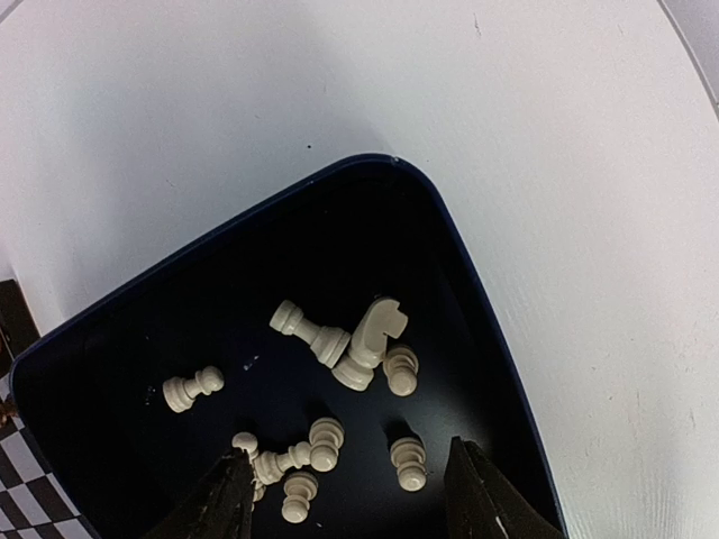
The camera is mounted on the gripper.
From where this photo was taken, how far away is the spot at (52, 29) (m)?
0.155 metres

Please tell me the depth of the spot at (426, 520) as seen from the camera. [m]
0.169 metres

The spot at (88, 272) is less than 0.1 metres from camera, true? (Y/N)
N

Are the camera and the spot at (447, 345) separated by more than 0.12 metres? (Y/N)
Y

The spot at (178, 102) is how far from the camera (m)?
0.158 metres

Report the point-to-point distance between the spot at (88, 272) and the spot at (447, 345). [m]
0.179 metres

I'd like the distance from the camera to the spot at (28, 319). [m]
0.166 metres

